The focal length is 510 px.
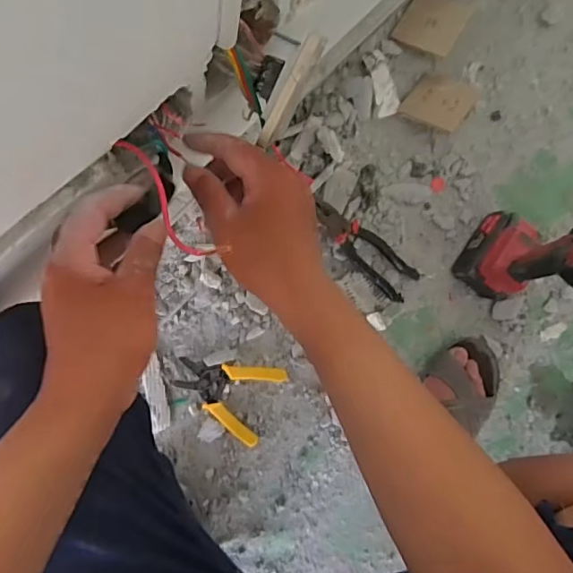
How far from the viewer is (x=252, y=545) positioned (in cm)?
70.8

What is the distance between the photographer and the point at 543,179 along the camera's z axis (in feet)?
2.558

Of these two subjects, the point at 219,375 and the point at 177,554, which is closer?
the point at 177,554

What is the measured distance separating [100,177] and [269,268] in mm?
136

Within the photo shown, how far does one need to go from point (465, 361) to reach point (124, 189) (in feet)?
1.811

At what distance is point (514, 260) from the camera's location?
66.5cm

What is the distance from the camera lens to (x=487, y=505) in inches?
11.11

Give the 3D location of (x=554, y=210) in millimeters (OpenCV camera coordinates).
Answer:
(408, -115, 777)

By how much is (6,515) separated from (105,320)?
107 mm

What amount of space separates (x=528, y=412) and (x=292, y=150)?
1.701ft

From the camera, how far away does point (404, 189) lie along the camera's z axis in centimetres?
74.0

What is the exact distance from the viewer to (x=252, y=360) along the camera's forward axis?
707mm

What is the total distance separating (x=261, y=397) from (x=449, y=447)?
43.8 centimetres

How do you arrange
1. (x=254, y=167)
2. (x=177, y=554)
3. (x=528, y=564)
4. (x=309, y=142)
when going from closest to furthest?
(x=528, y=564), (x=254, y=167), (x=177, y=554), (x=309, y=142)

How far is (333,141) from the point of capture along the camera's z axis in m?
0.682

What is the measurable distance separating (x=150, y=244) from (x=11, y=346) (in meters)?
0.111

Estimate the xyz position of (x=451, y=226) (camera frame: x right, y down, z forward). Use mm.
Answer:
(241, -87, 743)

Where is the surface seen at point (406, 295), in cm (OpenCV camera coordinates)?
(17.3, 1.2, 74.0)

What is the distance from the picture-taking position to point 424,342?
73.8 centimetres

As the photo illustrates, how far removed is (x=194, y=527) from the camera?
39.7 cm

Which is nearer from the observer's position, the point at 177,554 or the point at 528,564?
the point at 528,564

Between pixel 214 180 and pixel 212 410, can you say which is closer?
pixel 214 180

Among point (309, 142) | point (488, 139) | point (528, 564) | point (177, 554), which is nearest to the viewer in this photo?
point (528, 564)
